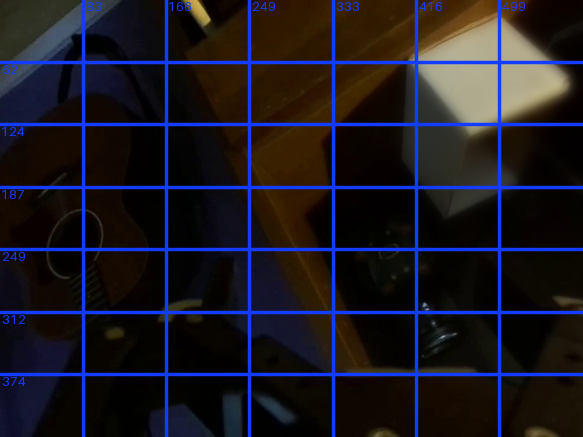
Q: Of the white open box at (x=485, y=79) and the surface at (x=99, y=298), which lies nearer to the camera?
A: The white open box at (x=485, y=79).
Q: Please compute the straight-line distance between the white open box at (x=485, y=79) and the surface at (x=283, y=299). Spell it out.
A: Four hundred ninety-three millimetres.
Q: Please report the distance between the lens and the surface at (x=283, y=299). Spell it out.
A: Seven hundred thirty-nine millimetres.
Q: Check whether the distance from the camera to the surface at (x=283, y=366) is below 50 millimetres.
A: No.
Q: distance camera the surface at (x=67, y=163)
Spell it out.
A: Seven hundred ninety-one millimetres.
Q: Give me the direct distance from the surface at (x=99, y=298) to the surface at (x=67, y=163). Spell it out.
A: Two hundred sixty-eight millimetres.
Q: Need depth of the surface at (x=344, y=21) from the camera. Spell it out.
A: Three hundred sixty-five millimetres.
